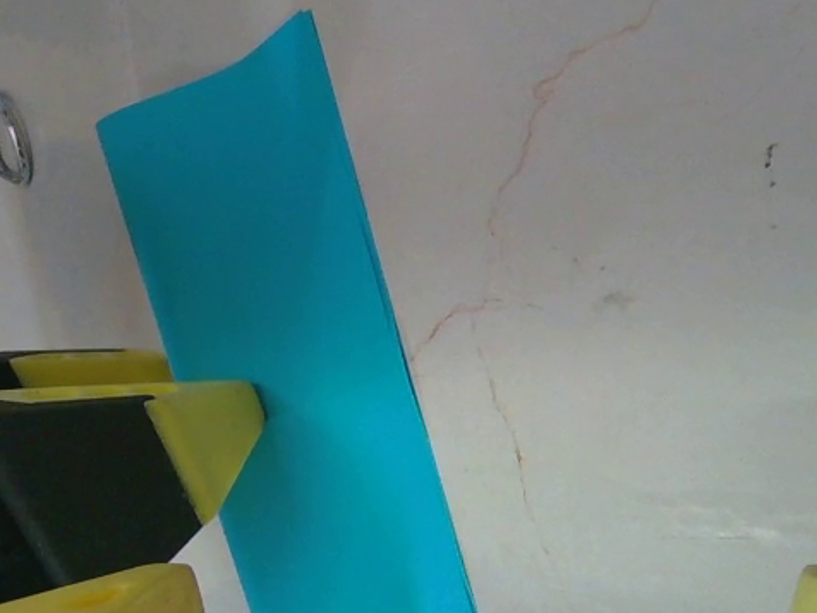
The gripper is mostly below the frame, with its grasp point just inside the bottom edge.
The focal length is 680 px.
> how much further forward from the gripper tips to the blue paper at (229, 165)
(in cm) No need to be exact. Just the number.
13
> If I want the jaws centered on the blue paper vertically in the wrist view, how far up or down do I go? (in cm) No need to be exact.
4 up
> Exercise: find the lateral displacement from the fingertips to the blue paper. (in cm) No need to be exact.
8 left
